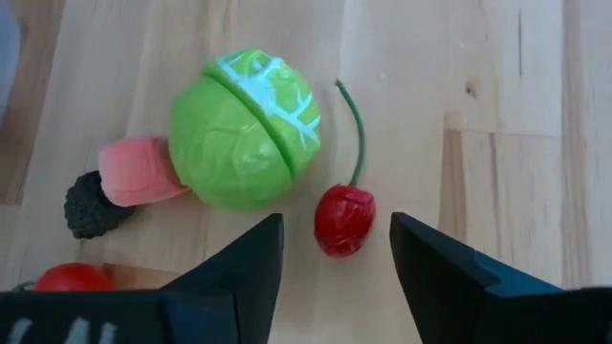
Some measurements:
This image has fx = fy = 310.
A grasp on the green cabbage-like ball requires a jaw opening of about 4.6 cm.
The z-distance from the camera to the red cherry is 10.6 cm.
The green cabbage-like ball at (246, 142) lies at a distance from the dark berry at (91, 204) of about 6.9 cm.
